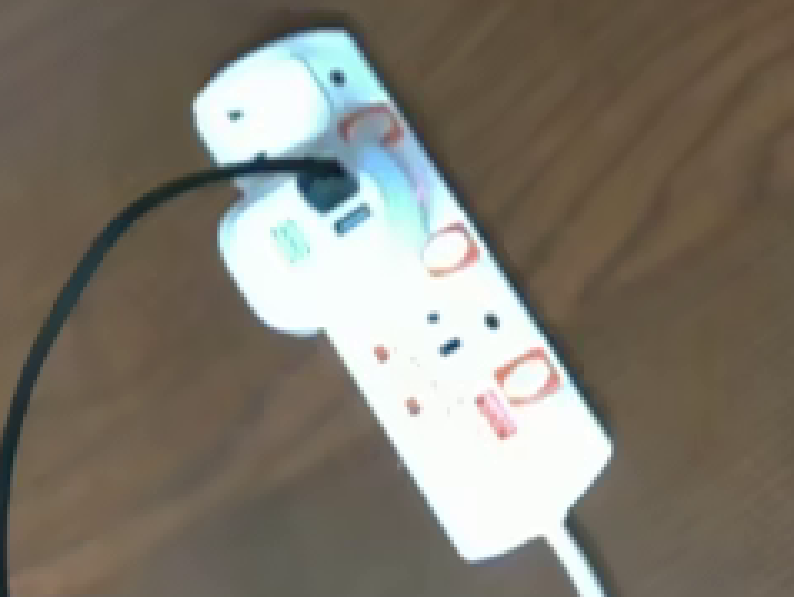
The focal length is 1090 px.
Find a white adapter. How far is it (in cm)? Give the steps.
Pixel: (358, 258)
Opposite edges: (234, 65), (536, 534)
Apparent span = √((536 − 234)² + (534 − 65)²) = 558 px
Actual span ≈ 20.6 cm
Distance from the camera = focal length × actual span ÷ apparent span = 1090 × 20.6 ÷ 558 = 40.2 cm
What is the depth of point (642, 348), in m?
0.402
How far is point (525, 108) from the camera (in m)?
0.420
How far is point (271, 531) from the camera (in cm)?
42.1
